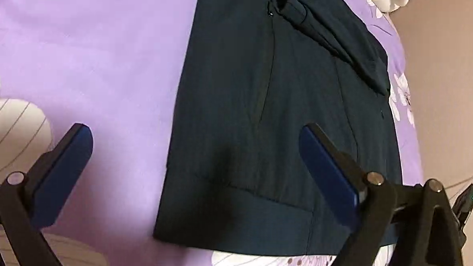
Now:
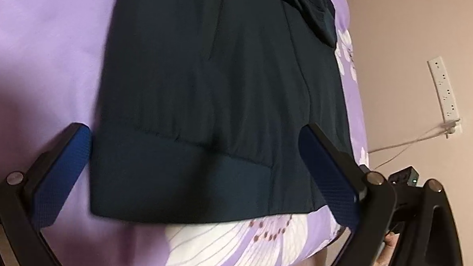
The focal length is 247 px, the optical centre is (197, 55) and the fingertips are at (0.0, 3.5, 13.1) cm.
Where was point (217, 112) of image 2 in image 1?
[264, 164]
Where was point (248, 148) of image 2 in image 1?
[291, 195]
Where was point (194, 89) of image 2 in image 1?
[246, 146]
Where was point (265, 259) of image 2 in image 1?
out of view
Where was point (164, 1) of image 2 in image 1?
[221, 75]
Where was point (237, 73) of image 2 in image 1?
[286, 132]
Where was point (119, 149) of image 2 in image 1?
[183, 194]
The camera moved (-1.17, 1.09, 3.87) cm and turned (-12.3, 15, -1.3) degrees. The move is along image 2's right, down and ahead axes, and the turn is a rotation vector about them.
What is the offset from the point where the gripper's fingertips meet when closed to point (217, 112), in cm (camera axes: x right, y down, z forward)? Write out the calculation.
Same point in image 1: (264, 164)
Lens distortion: too large to triangulate
Depth: about 18.0 cm
Right of the camera: about 1.5 cm
Down from the camera: about 4.3 cm
From the fingertips = (right, down, depth) - fingertips = (1.5, 4.3, 18.0) - (0.0, 3.5, 13.1) = (1.5, 0.8, 4.9) cm
Is that point where the fingertips would close? no
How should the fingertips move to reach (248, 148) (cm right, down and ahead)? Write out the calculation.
Same point in image 1: (291, 195)
Lens distortion: too large to triangulate
Depth: about 18.6 cm
Right of the camera: about 4.1 cm
Down from the camera: about 7.5 cm
From the fingertips = (right, down, depth) - fingertips = (4.1, 7.5, 18.6) - (0.0, 3.5, 13.1) = (4.1, 4.0, 5.5) cm
Is that point where the fingertips would close? no
